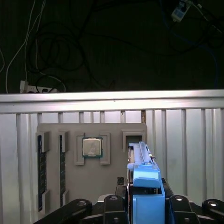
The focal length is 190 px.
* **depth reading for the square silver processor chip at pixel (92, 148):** 0.336 metres
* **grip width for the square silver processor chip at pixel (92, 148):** 0.036 metres
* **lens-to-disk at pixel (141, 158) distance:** 0.177 metres
